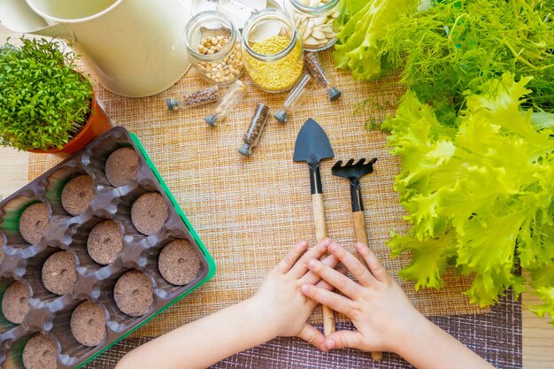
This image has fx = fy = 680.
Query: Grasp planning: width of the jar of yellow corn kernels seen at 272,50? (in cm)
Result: 5.9 centimeters
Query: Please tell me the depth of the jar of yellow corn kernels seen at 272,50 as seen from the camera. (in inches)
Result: 26.3 inches
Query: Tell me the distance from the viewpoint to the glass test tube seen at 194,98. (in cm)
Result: 69.3 centimeters
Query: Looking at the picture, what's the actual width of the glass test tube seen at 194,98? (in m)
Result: 0.015 meters
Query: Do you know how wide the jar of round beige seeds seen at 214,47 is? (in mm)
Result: 54 millimeters
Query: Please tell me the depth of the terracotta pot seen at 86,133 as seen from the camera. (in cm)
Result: 63.3 centimeters
